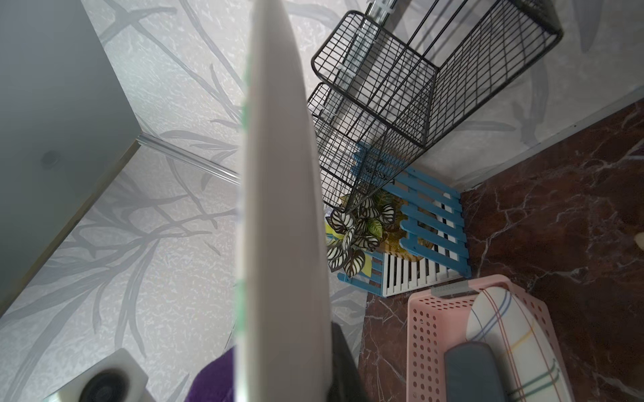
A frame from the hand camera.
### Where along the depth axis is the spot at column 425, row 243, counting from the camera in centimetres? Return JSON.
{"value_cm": 56}

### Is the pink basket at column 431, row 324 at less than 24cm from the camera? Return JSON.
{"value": false}

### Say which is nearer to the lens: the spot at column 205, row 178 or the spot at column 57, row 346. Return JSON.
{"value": "spot at column 57, row 346"}

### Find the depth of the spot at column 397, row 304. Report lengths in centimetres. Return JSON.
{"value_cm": 63}

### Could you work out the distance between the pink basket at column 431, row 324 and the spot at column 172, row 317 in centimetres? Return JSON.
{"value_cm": 69}

